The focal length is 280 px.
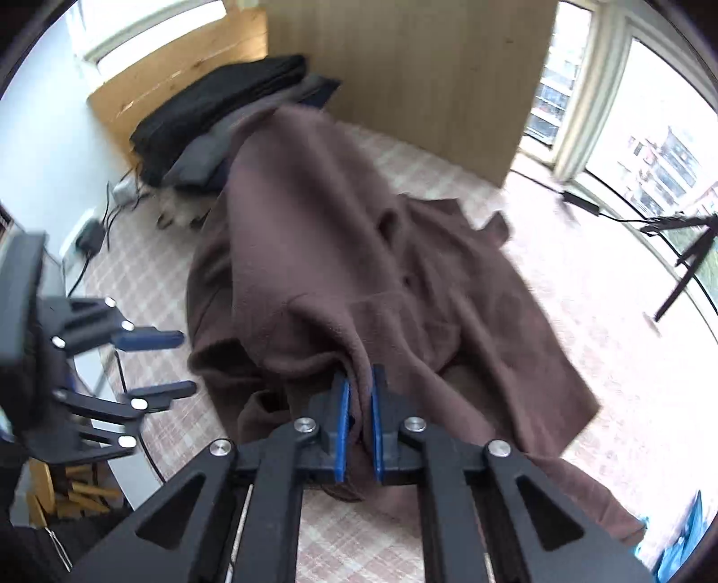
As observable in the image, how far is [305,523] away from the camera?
0.555ft

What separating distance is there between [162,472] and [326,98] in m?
0.564

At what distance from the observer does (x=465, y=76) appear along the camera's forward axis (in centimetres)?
23.2

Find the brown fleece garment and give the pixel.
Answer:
(359, 251)

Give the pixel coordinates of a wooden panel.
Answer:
[404, 58]

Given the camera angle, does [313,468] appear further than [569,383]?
No

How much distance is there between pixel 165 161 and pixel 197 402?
30.8 cm

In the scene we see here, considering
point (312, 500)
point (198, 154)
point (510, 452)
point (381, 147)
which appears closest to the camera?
point (510, 452)

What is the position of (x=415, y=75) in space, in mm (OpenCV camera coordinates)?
(74, -299, 273)

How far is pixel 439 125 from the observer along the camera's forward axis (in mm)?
311

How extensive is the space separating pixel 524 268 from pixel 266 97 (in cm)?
39.7

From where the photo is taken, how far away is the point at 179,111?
245 millimetres

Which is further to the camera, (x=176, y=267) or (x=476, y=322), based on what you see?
(x=176, y=267)

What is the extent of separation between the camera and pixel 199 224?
342 mm

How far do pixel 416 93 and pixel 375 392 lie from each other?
1.244 ft

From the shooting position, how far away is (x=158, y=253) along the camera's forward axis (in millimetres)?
335

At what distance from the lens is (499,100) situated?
230 mm

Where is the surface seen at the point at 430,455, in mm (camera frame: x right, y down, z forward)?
(18, 42, 64)

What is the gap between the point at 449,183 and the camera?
1.059 ft
